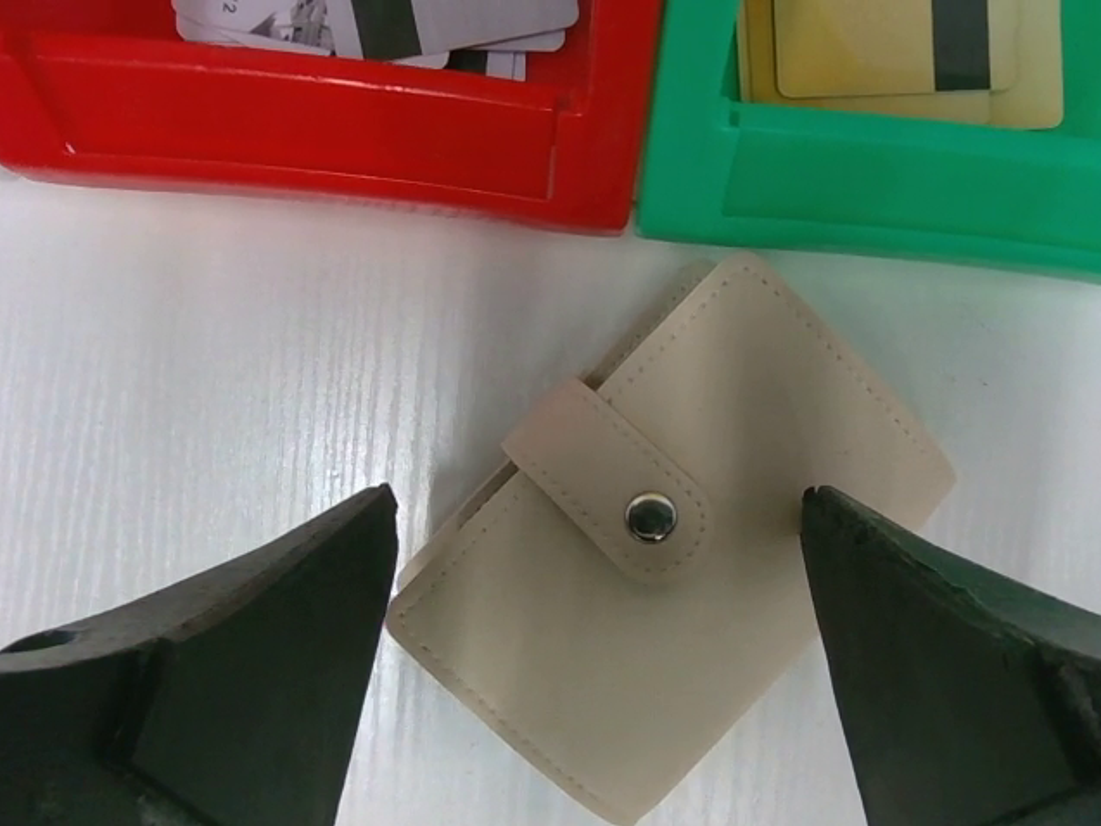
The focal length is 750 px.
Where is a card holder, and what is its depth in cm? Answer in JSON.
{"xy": [610, 640], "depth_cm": 15.4}
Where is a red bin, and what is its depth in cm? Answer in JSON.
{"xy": [102, 102], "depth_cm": 13.0}
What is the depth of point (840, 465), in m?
0.154
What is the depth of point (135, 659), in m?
0.068
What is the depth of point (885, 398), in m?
0.153
